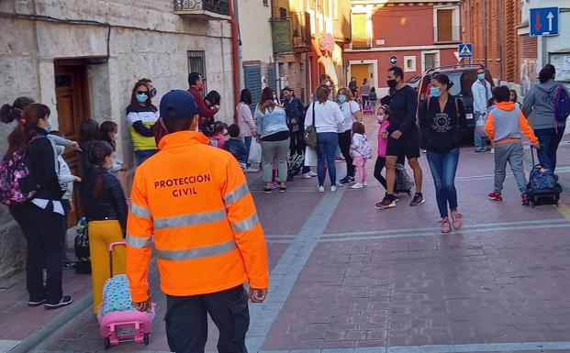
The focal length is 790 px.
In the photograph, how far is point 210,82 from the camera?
16031 millimetres

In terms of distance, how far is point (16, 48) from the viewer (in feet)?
26.7

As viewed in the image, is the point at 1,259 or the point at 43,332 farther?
the point at 1,259

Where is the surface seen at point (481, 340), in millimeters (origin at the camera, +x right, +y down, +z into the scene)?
(1391, 1163, 5570)

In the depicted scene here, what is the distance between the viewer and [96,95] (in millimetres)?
10562

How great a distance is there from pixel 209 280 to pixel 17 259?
4.60 meters

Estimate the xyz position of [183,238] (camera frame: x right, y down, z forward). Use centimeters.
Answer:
(-53, 32, 407)

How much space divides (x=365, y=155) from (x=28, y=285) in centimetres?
710

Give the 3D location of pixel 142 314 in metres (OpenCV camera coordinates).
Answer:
(-1.07, 1.04, 5.92)

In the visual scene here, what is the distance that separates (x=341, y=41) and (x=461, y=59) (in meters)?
9.39

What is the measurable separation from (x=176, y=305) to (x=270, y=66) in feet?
60.6

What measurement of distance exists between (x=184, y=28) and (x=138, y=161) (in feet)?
12.5

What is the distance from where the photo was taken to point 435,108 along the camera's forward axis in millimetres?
9039

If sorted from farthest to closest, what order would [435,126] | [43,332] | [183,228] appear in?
1. [435,126]
2. [43,332]
3. [183,228]

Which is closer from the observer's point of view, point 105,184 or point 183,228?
point 183,228

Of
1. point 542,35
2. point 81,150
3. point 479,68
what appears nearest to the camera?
point 81,150

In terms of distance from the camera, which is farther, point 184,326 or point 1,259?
point 1,259

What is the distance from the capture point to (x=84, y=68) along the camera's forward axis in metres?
10.5

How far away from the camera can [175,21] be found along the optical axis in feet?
45.1

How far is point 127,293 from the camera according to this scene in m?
6.03

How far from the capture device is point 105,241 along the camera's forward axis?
649cm

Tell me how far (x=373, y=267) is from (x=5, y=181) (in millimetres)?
3573

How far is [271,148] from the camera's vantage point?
501 inches
